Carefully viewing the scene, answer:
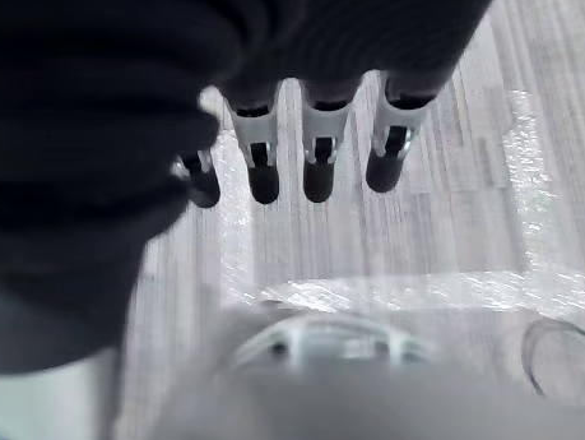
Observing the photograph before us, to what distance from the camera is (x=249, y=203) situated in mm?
636

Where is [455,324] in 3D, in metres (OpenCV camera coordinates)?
(0.236, 0.153, 0.583)

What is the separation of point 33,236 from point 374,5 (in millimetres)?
68

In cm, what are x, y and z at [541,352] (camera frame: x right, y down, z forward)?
(35.0, 18.8, 57.1)

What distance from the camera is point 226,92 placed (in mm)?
102

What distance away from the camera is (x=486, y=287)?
1.947 ft

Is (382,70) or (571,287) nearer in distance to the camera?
(382,70)

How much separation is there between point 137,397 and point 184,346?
10.6cm

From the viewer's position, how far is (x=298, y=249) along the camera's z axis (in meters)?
0.617

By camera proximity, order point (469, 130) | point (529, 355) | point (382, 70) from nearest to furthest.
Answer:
point (382, 70) < point (529, 355) < point (469, 130)

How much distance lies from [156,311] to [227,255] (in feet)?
0.467

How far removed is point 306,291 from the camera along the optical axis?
1.977ft

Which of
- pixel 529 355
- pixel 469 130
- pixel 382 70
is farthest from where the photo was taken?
pixel 469 130

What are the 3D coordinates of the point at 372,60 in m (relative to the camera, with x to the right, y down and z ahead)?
(0.017, -0.034, 0.094)

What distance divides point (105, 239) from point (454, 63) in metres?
0.086

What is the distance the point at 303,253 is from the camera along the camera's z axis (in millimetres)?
616

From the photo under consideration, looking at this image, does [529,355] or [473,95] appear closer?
[529,355]

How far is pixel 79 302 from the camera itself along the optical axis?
6.0 cm

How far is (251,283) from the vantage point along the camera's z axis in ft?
1.996

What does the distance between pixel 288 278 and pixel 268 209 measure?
11.3cm

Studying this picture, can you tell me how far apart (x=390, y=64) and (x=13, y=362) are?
0.098 meters

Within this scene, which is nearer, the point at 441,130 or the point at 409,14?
the point at 409,14

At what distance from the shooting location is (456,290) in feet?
1.950
